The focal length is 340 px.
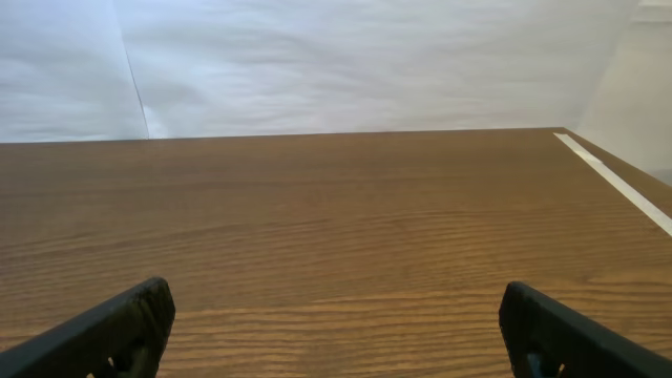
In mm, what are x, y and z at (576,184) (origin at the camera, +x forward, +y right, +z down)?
(504, 358, -12)

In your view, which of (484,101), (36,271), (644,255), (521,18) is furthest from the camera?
(484,101)

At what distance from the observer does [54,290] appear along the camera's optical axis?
0.316m

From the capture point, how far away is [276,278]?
13.21 inches

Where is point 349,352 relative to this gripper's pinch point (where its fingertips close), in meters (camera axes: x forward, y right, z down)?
(0.171, 0.011, 0.096)

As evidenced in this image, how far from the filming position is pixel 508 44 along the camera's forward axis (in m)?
0.590

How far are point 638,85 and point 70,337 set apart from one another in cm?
91.2

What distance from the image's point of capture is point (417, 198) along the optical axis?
0.461 m

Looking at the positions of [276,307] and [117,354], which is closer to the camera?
[117,354]

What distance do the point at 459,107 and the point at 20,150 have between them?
755 mm

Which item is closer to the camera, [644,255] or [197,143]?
[644,255]

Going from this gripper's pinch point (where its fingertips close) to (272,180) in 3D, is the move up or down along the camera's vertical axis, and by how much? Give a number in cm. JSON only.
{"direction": "up", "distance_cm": 4.9}

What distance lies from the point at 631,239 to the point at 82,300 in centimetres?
58.0

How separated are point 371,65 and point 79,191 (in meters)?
0.474

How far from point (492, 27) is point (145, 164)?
60.3 centimetres

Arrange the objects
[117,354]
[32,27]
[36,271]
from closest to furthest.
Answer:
[117,354] < [36,271] < [32,27]

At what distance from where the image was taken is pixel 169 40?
1.726ft

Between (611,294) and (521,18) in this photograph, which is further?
(521,18)

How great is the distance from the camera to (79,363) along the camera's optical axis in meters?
0.065

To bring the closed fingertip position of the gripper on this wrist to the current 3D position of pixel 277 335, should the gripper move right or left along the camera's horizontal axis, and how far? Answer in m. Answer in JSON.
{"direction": "left", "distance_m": 0.047}

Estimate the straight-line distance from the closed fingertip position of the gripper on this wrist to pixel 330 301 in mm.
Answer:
225

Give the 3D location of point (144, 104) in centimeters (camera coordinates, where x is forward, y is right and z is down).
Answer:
(57.3, -31.9, -14.8)

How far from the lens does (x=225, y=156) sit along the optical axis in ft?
1.812

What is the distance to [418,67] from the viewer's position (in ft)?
1.951

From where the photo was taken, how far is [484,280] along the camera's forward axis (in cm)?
33.8

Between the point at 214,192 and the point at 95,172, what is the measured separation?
19.5 centimetres

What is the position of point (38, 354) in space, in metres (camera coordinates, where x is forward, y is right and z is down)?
(0.062, -0.054, 0.029)
